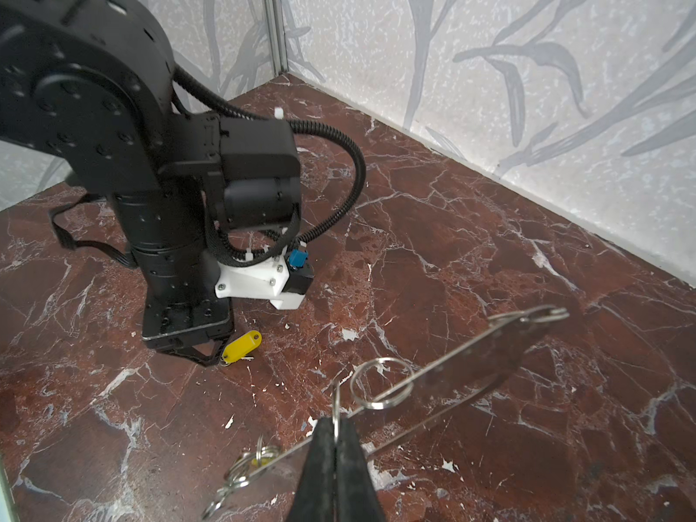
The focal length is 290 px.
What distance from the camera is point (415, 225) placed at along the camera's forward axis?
46.4cm

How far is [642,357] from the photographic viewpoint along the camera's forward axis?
1.193ft

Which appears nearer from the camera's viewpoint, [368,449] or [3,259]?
[368,449]

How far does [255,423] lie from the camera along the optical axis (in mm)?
304

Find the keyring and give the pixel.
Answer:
[242, 347]

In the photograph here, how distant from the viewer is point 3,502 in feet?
0.837

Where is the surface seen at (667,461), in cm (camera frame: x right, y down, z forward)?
(31.3, 18.4, 30.6)

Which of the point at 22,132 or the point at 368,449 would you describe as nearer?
the point at 22,132

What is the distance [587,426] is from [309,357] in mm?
301

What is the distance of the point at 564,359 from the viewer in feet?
1.172

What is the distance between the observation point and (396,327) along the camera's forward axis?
0.369m

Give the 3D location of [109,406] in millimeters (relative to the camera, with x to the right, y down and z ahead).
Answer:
(-261, 149, 304)

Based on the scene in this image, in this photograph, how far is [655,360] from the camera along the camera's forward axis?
14.27 inches

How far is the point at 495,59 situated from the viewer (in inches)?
18.42

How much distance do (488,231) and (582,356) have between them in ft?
0.617

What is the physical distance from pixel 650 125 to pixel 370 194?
14.43 inches

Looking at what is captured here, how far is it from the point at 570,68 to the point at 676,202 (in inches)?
8.68

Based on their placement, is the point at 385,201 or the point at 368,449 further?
the point at 385,201
